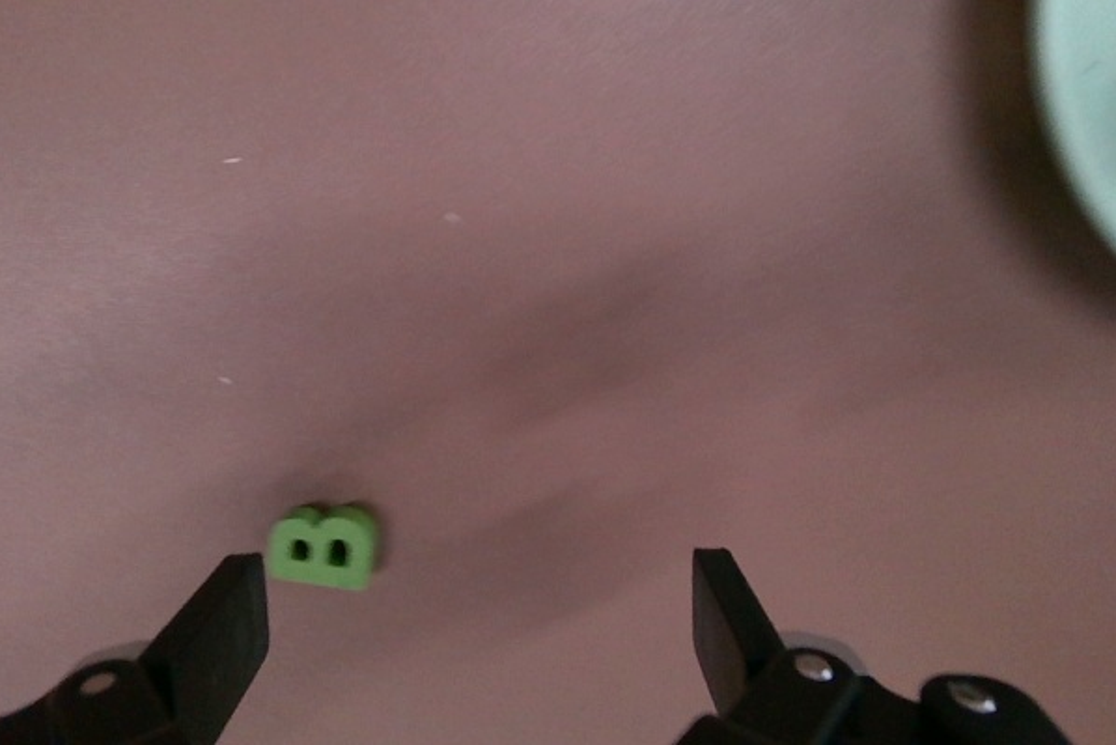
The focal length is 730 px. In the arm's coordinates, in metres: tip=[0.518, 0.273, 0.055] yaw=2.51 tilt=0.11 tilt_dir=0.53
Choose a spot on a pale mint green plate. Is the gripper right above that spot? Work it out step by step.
Pale mint green plate: pixel (1088, 127)
Going straight down, the gripper lands at: (498, 451)
Offset right in the picture ≈ 0.153 m
Offset up in the picture ≈ 0.094 m
Picture right, in the arm's axes = (cos(yaw), sin(yaw)) = (cos(2.51), sin(2.51)) = (-0.807, 0.590)
Picture up, in the arm's axes = (-sin(yaw), cos(yaw)) = (-0.590, -0.807)
Move = offset right × picture right + offset up × picture up = 0.153 × (-0.807, 0.590) + 0.094 × (-0.590, -0.807) = (-0.179, 0.014) m
New position = tip + move = (0.518, 0.273) + (-0.179, 0.014) = (0.339, 0.287) m
Length of the move = √((-0.179)² + 0.014²) = 0.180 m
Lined up (within 0.02 m)? 0.180 ≥ 0.02, so no
